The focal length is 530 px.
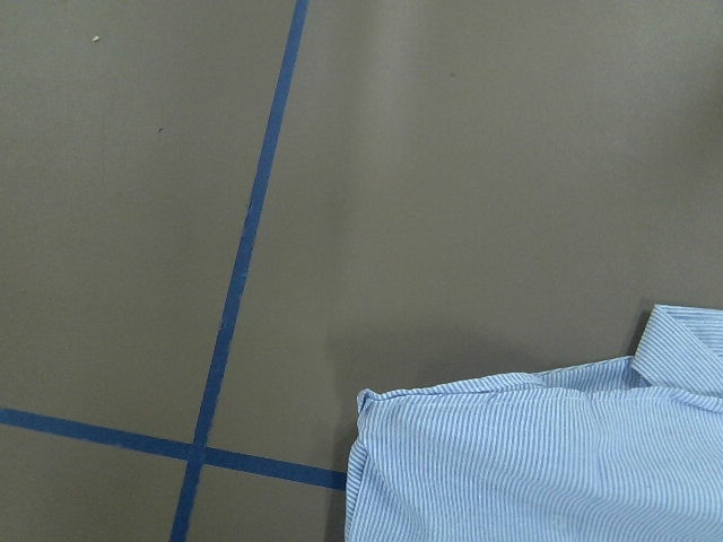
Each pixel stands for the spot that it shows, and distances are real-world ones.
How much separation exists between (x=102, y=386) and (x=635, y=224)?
36.2 cm

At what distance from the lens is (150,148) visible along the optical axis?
1.231 ft

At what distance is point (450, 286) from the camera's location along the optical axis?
1.119ft

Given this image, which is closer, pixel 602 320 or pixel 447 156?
pixel 602 320

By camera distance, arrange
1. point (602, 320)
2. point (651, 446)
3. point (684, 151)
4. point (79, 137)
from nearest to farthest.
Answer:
point (651, 446) → point (602, 320) → point (684, 151) → point (79, 137)

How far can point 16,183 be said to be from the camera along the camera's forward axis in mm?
373

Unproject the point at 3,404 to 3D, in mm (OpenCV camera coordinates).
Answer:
(-230, 84, 336)

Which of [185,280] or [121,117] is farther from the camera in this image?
[121,117]

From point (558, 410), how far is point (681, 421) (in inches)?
3.06

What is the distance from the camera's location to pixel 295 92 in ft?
1.249

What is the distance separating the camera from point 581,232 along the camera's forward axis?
0.346 metres

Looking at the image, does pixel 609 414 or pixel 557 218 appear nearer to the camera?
pixel 609 414

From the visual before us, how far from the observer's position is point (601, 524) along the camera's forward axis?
296 millimetres

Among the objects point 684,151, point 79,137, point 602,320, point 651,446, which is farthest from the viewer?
point 79,137

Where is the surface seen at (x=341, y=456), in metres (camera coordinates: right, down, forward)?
(-0.012, 0.111, 0.319)

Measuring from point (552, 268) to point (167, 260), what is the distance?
255mm

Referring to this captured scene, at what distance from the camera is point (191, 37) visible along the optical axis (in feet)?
1.298

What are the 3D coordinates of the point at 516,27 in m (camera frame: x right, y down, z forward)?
(0.114, -0.181, 0.386)

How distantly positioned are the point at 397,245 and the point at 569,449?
16.0 cm

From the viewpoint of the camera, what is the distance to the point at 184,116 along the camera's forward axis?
1.247ft

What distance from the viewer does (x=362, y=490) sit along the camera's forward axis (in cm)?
30.5

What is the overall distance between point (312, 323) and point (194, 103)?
185 millimetres

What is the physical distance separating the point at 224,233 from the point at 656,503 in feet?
1.013
